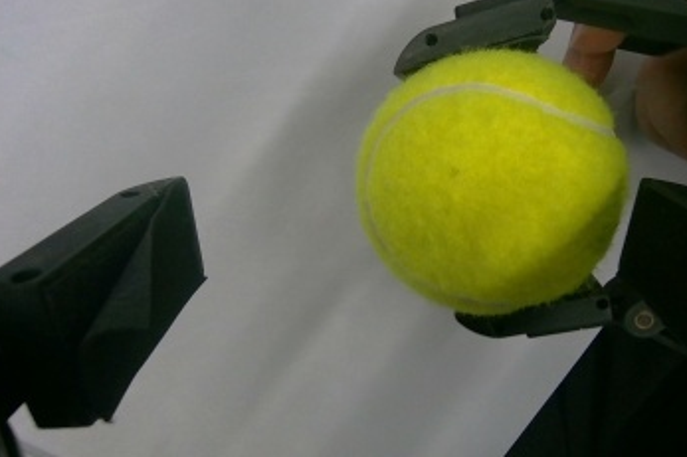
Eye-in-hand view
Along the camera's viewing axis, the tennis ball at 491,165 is 3.5 in out.
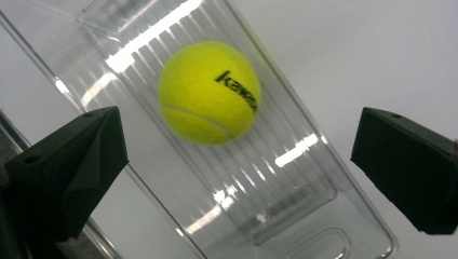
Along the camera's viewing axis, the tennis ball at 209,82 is 4.8 in out.
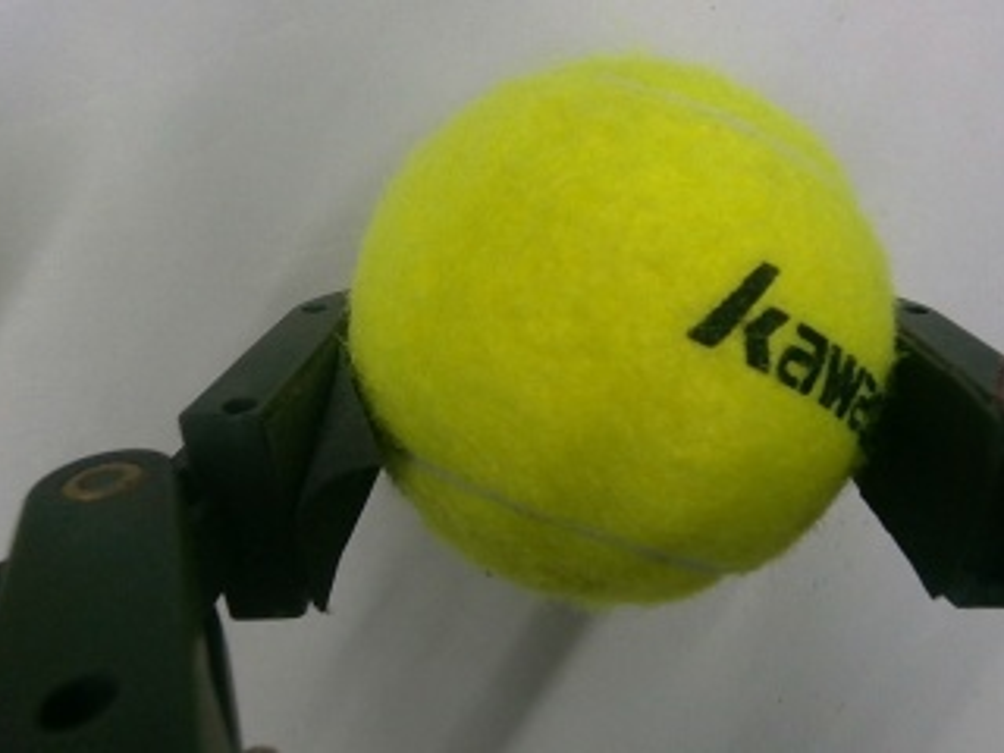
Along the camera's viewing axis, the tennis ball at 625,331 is 2.7 in out.
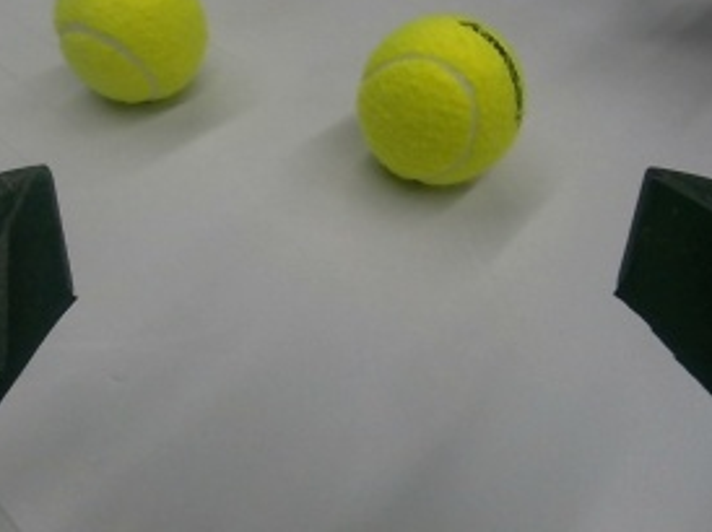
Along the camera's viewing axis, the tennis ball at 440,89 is 7.8 in out.
